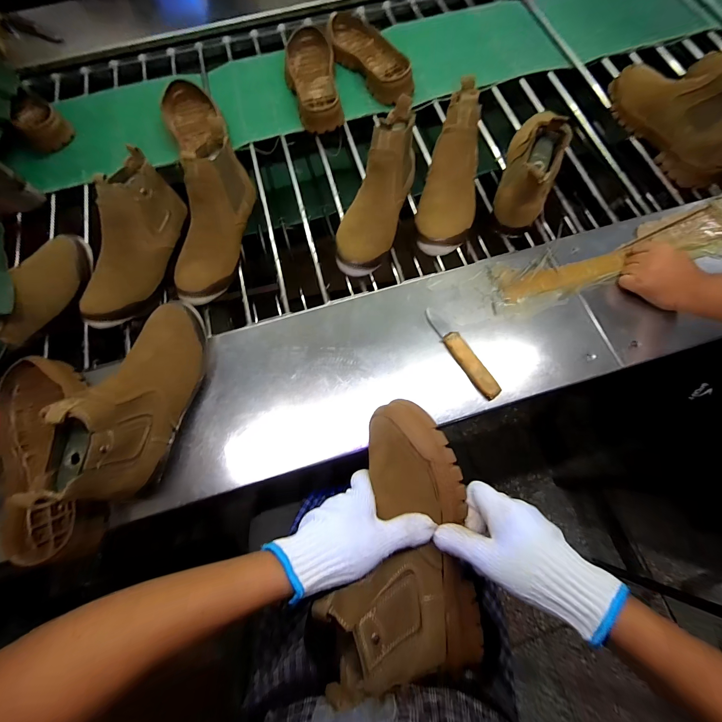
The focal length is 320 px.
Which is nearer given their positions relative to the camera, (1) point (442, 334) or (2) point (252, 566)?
(2) point (252, 566)

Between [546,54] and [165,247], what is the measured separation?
958 mm

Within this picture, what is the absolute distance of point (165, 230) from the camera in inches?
22.47

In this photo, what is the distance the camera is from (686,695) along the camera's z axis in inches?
9.25

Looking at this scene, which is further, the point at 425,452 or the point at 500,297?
the point at 500,297

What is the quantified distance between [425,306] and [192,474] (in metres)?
0.421

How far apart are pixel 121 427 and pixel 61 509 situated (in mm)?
162

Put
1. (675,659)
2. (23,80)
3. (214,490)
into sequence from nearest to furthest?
(675,659) → (214,490) → (23,80)

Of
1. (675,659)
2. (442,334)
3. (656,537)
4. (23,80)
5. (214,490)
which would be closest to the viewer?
(675,659)

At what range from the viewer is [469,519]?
0.347 meters

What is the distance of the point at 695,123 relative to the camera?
22.18 inches

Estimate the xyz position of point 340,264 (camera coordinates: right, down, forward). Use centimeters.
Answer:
(-3.5, -16.5, 54.8)

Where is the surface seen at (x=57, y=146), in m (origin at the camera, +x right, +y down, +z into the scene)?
(-0.640, -0.452, 0.675)

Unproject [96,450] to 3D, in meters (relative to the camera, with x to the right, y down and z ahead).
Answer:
(-0.283, 0.095, 0.343)

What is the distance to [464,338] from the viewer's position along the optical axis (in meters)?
0.493

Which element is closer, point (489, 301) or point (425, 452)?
point (425, 452)

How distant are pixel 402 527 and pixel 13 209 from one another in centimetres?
89.7

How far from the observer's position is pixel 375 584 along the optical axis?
314 millimetres

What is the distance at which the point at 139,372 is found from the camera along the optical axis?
39.7 centimetres

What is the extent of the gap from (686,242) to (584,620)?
618 millimetres

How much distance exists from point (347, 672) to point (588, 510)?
3.631 ft

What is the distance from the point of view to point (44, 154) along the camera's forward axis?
0.663m

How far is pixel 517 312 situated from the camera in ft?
1.680
